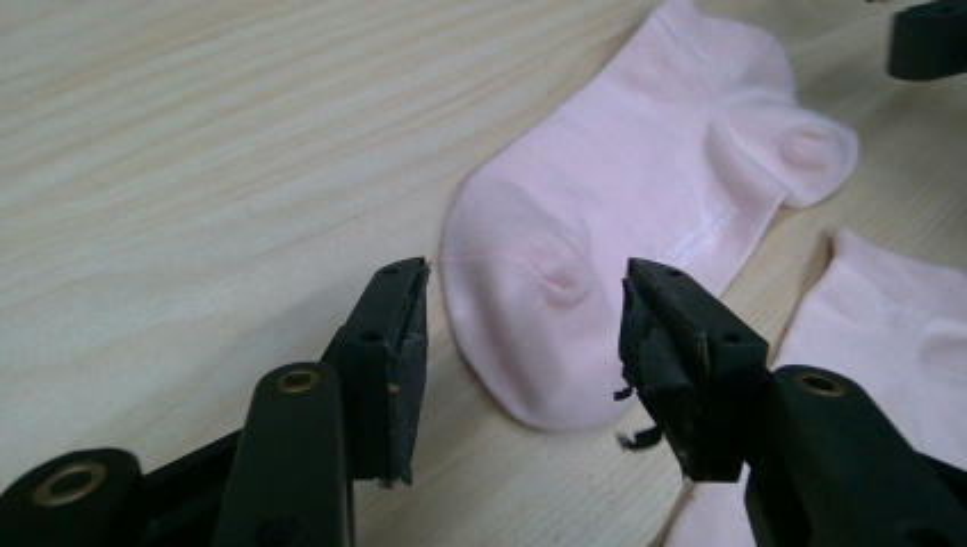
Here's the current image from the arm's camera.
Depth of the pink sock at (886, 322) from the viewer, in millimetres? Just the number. 175
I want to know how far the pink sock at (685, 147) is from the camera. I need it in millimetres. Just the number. 183
